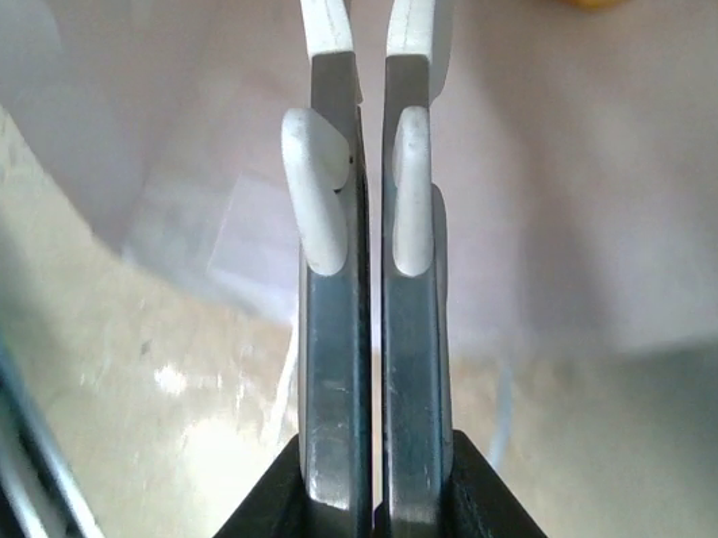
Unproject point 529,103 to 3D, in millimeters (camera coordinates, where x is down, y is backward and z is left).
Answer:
(-78, -248, -80)

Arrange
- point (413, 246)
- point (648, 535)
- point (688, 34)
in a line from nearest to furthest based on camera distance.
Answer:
point (413, 246) → point (648, 535) → point (688, 34)

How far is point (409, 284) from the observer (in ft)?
0.255

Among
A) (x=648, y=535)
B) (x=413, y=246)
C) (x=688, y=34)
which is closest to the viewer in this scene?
(x=413, y=246)

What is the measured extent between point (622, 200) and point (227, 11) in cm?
21.7

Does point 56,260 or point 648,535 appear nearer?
point 648,535

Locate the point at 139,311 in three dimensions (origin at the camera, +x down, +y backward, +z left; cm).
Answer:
(2.0, -25.3, 10.4)

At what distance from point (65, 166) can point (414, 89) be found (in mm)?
245

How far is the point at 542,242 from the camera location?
23.5 centimetres

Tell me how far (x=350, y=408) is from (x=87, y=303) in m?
0.223

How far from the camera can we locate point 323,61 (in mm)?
91

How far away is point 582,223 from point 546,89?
6.6 centimetres

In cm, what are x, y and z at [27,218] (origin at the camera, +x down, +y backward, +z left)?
(-2.6, -27.0, 16.7)

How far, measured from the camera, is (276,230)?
0.825 ft

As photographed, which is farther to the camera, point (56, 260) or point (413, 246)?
point (56, 260)

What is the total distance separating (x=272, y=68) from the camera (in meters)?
0.267

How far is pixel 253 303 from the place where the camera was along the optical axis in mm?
246

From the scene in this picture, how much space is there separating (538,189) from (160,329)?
187 millimetres

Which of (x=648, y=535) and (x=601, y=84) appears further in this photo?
(x=601, y=84)

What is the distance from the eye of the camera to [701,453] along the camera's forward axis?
21.1 cm

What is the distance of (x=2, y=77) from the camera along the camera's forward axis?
28.5 centimetres

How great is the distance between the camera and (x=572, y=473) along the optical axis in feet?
0.709

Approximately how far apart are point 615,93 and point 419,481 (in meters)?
0.232
